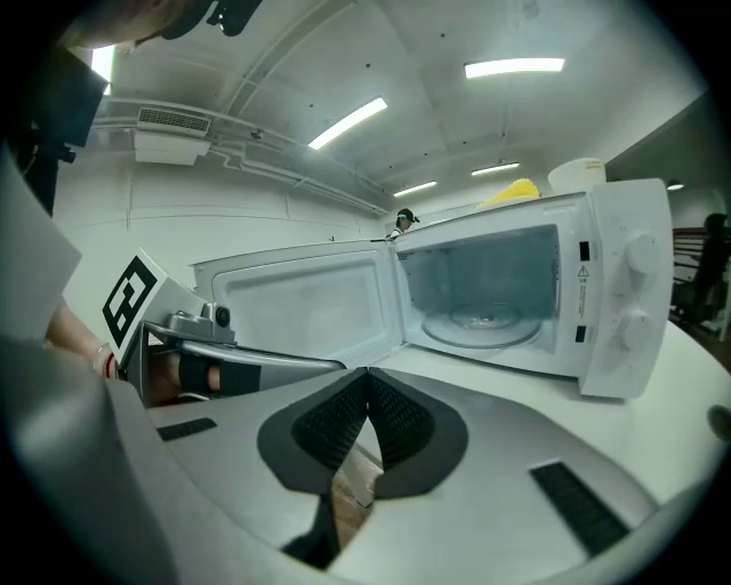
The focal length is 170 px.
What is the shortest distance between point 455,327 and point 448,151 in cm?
512.3

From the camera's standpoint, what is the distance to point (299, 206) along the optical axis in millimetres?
3448

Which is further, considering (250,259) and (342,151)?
(342,151)

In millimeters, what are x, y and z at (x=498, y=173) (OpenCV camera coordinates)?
(3544, -3122, 3424)

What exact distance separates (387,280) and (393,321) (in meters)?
0.09

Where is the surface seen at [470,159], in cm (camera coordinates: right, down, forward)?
(282.3, -354.8, 362.1)

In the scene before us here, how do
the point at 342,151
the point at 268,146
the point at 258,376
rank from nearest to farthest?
the point at 258,376 < the point at 268,146 < the point at 342,151

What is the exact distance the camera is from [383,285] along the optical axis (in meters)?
0.35

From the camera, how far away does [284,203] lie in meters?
3.17

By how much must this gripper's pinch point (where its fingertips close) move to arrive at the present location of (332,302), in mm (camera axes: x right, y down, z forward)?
(-54, -30, 200)

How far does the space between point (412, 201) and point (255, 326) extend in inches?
244.27

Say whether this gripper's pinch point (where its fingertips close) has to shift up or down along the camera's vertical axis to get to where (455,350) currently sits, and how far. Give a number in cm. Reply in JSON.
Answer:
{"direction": "down", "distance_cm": 5.9}

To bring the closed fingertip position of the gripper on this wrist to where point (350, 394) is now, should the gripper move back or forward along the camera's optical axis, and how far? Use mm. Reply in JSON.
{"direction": "back", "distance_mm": 21}

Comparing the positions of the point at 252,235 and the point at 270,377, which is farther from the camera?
the point at 252,235

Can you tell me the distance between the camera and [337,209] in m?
4.34

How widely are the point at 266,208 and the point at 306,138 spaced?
4.971 ft

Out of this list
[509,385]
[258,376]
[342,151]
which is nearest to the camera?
[258,376]

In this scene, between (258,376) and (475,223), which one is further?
(475,223)

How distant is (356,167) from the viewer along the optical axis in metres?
3.89

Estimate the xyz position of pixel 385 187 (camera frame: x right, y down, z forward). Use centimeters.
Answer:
(63.9, -341.6, 530.0)

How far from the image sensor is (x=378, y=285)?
34.5cm

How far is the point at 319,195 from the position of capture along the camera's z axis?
3866 mm

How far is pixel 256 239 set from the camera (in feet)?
8.98

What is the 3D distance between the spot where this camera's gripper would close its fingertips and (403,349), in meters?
0.31

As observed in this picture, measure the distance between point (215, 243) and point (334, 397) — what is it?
10.835ft

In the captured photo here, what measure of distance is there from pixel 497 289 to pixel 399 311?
0.31 m

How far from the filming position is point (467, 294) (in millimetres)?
498
